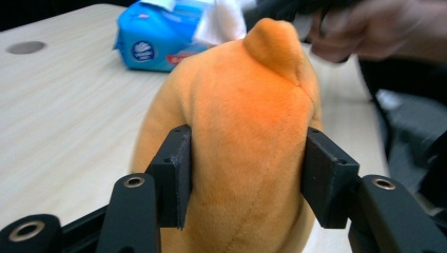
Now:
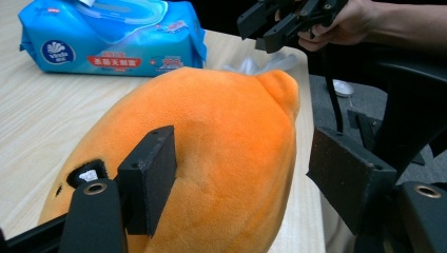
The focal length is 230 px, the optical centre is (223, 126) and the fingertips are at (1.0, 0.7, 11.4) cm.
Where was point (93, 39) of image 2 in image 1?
[174, 40]
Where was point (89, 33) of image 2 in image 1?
[171, 35]
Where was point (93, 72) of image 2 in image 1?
[169, 69]
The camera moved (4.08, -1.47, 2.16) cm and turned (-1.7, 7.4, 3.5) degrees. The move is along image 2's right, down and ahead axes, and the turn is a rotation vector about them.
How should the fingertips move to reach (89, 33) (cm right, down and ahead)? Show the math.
Same point in image 1: (171, 35)
Lens distortion: small
Corrected for the turn = (171, 35) rotated by (1.7, -7.4, -3.5) degrees = (132, 28)
Shift in x = 132 − 89 = 43 px
Pixels from centre = 132 − 223 = -91 px
Depth = (focal length × move right − pixels from centre × move ahead) ÷ shift = (230 × 4.08 − (-91) × 2.16) ÷ 43 = (938.4 − (-196.56)) ÷ 43 = 1134.96 ÷ 43 = 26.4 cm
Right of the camera ≈ -15.6 cm
Down from the camera ≈ -10.9 cm
Offset = (right, down, depth) − fingertips = (-15.6, -10.9, 26.4) − (1.0, 0.7, 11.4) = (-16.6, -11.6, 15.0) cm
Would the fingertips close on that exact spot? no
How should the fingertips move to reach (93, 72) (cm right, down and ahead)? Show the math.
Same point in image 1: (169, 69)
Lens distortion: small
Corrected for the turn = (169, 69) rotated by (1.7, -7.4, -3.5) degrees = (132, 64)
Shift in x = 132 − 93 = 39 px
Pixels from centre = 132 − 223 = -91 px
Depth = (focal length × move right − pixels from centre × move ahead) ÷ shift = (230 × 4.08 − (-91) × 2.16) ÷ 39 = (938.4 − (-196.56)) ÷ 39 = 1134.96 ÷ 39 = 29.1 cm
Right of the camera ≈ -16.6 cm
Down from the camera ≈ -7.0 cm
Offset = (right, down, depth) − fingertips = (-16.6, -7.0, 29.1) − (1.0, 0.7, 11.4) = (-17.6, -7.7, 17.7) cm
Would the fingertips close on that exact spot? no
